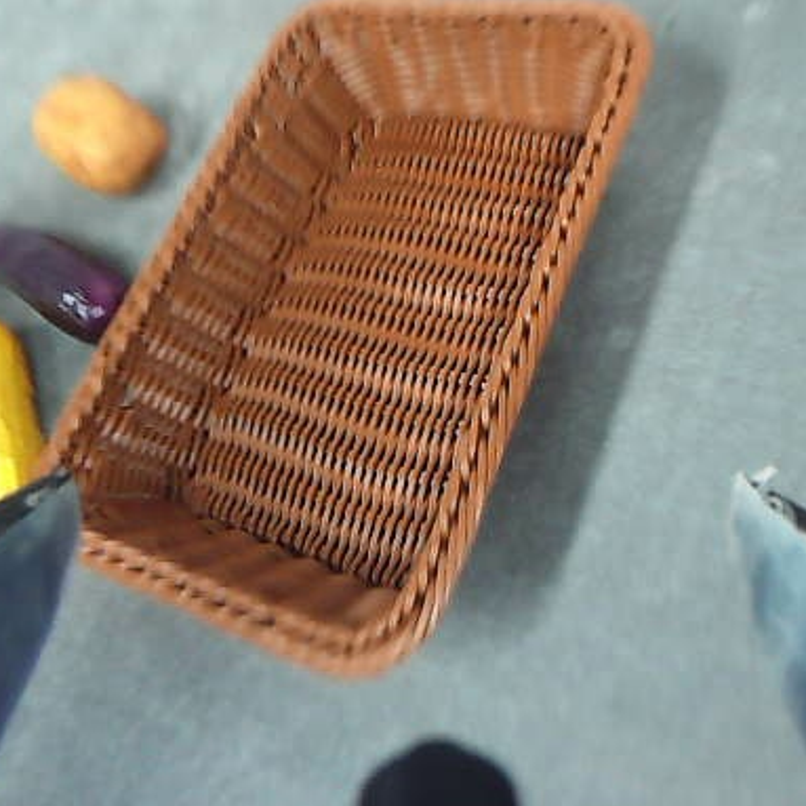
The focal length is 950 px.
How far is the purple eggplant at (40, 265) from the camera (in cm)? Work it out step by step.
True size ~ 3.6 cm
Opposite edges: (23, 297), (56, 238)
Apparent size = sqrt((56 - 23)**2 + (297 - 238)**2) = 68 px
Depth = focal length * true size / apparent size = 950 * 3.6 / 68 = 50.3 cm
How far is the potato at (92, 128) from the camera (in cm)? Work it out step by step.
True size ~ 7.3 cm
Opposite edges: (49, 91), (148, 176)
Apparent size = sqrt((148 - 49)**2 + (176 - 91)**2) = 130 px
Depth = focal length * true size / apparent size = 950 * 7.3 / 130 = 53.3 cm
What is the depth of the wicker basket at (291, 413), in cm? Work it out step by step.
True size ~ 28.4 cm
Opposite edges: (212, 622), (446, 0)
Apparent size = sqrt((446 - 212)**2 + (622 - 0)**2) = 665 px
Depth = focal length * true size / apparent size = 950 * 28.4 / 665 = 40.6 cm
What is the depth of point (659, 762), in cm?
32.4
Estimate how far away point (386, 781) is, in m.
0.353
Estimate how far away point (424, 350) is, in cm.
41.7
